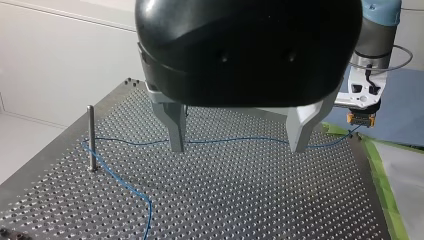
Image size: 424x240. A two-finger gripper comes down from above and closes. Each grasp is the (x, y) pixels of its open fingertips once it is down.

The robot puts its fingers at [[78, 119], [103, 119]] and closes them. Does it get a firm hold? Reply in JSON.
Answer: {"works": true}

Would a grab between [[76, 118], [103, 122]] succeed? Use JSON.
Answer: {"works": true}

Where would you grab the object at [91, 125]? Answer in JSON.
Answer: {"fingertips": [[79, 124], [102, 115]]}

